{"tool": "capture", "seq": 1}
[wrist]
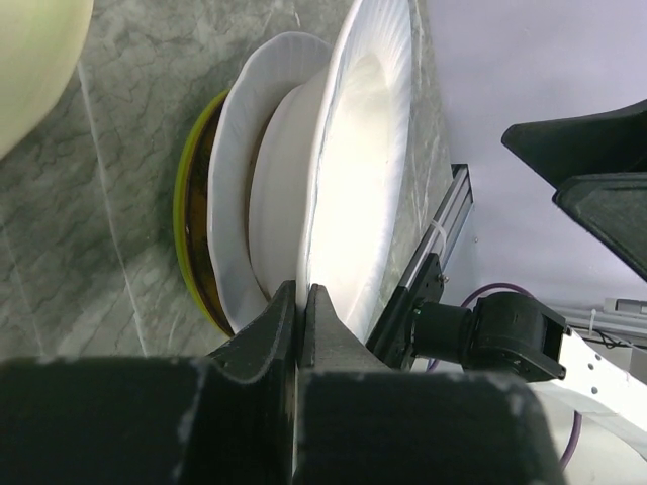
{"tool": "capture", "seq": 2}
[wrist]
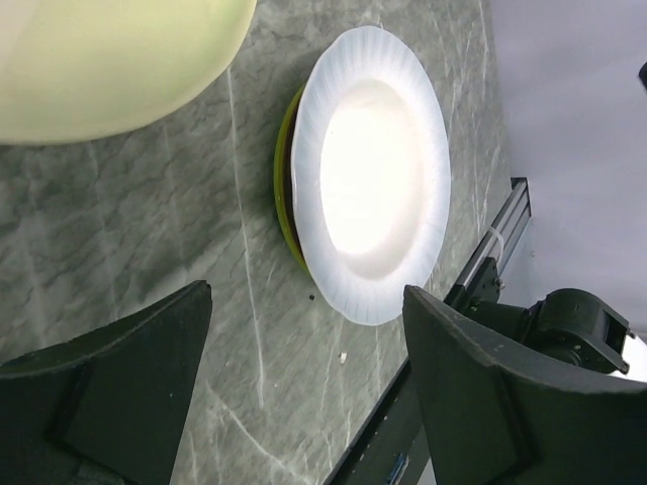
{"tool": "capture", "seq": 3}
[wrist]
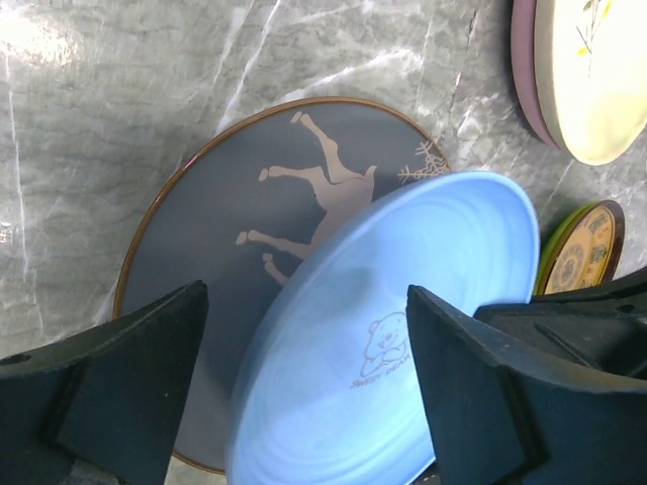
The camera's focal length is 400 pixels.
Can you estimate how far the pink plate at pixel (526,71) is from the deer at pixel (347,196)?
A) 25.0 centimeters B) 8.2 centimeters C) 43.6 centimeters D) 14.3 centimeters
D
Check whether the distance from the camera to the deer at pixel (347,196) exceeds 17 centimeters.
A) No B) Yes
B
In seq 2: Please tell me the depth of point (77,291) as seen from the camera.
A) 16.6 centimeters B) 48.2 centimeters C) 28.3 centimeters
A
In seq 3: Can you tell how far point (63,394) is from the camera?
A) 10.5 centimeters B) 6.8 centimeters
B
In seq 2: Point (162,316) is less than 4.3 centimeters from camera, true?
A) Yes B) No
B
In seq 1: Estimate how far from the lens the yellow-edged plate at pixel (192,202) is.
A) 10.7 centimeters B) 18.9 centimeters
B
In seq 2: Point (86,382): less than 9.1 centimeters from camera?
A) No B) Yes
B
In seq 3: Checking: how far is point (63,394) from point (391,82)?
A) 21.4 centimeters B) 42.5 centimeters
A
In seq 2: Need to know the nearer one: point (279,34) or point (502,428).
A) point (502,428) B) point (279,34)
A
